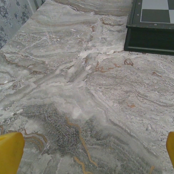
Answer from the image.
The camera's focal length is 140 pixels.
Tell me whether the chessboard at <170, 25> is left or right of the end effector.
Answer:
Right.
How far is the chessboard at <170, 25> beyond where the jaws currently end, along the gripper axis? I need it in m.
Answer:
0.145 m.
